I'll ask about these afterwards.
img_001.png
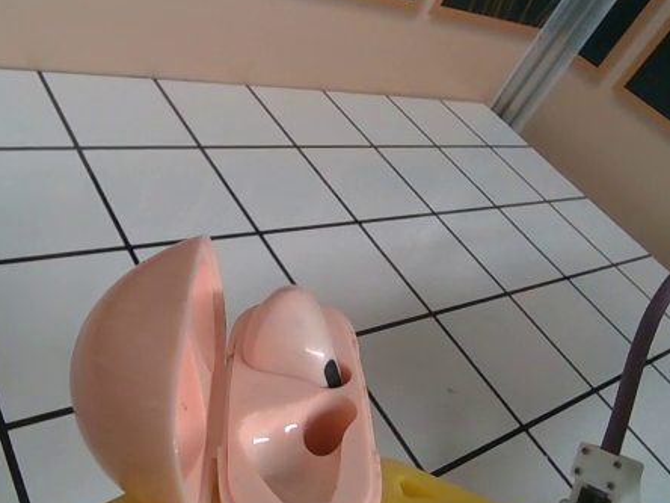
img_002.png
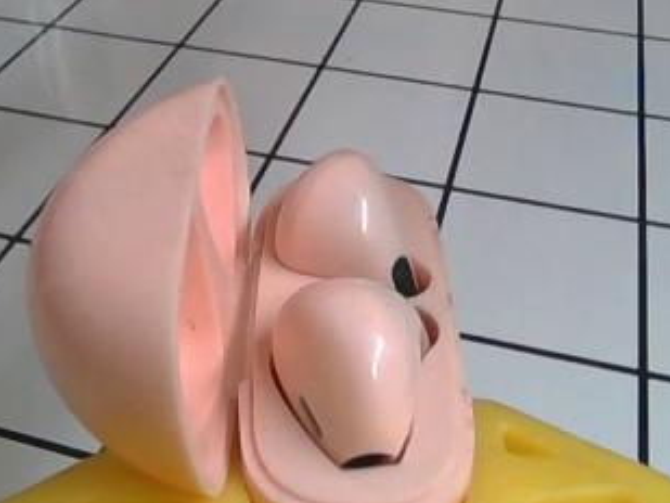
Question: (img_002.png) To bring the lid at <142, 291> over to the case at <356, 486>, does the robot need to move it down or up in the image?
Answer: down

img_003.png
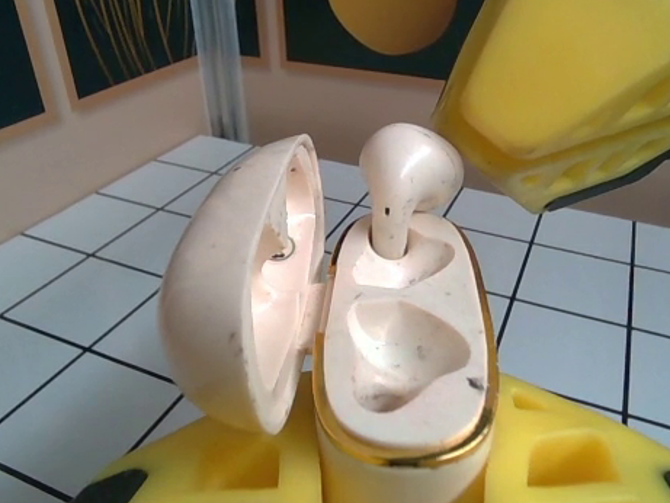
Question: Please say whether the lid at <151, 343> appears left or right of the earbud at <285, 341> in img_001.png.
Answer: left

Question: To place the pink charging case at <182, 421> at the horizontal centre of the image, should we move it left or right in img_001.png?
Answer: right

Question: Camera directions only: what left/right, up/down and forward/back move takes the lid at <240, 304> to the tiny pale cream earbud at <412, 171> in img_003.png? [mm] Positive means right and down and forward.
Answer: +20, -16, +27

